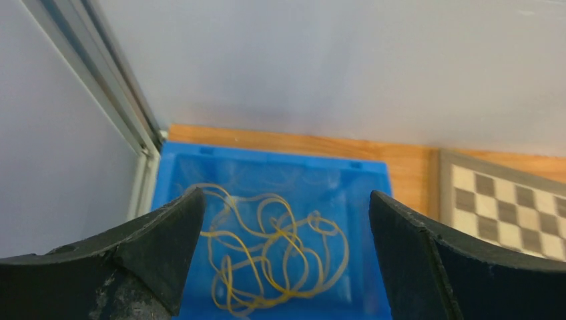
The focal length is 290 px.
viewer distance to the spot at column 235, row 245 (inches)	12.8
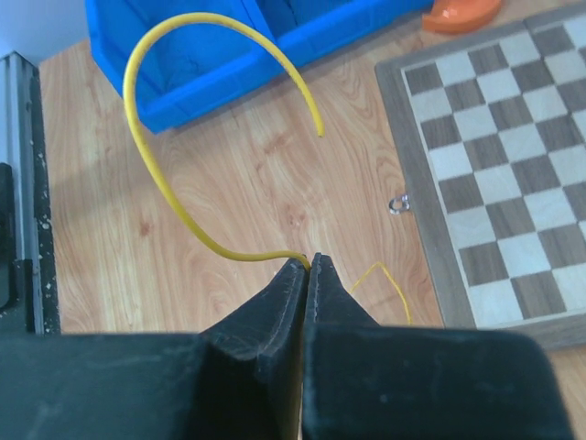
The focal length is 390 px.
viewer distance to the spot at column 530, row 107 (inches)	12.6
